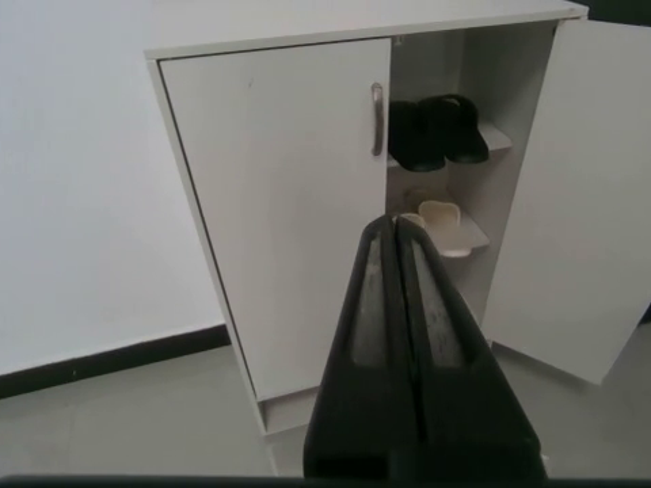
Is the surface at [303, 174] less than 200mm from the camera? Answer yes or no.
No.
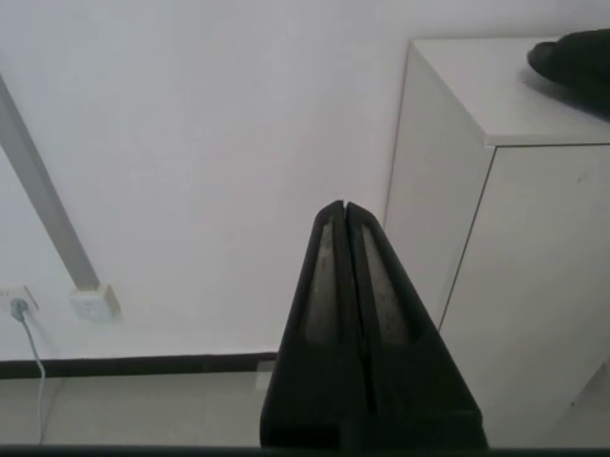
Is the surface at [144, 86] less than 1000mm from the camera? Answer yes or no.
Yes.
